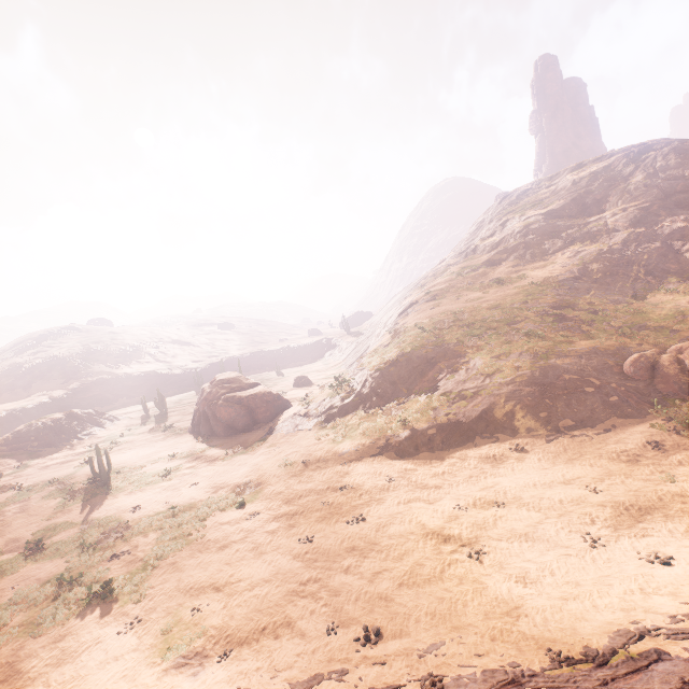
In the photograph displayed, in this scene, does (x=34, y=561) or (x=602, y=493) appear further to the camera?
(x=34, y=561)

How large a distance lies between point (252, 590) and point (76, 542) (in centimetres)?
1182

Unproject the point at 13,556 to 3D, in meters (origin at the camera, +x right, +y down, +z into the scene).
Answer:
(-16.46, 10.52, 17.12)

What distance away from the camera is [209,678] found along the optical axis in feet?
28.2

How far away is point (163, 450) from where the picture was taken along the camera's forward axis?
98.5ft

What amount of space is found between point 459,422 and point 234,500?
1304 cm

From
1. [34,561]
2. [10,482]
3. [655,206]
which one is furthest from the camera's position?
[655,206]

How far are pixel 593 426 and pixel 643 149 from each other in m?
52.1

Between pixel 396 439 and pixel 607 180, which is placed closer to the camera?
pixel 396 439

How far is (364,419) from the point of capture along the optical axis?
75.1ft

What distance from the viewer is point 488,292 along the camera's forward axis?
113 feet

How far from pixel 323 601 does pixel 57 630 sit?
30.4 ft

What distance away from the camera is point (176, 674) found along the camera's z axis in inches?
355

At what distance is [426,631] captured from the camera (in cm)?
891

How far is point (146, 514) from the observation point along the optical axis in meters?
18.8

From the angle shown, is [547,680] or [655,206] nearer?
[547,680]

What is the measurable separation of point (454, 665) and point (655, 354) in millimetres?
19966

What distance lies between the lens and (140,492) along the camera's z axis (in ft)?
71.4

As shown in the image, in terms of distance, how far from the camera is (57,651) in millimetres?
10727

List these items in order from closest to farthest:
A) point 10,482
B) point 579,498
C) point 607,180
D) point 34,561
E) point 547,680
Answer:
point 547,680 < point 579,498 < point 34,561 < point 10,482 < point 607,180

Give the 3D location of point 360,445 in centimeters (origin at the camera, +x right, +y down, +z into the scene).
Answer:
(92, 593, 2028)

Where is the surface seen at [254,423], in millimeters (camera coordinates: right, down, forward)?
(-7812, 6876, 29938)

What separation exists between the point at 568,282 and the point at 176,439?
39637mm
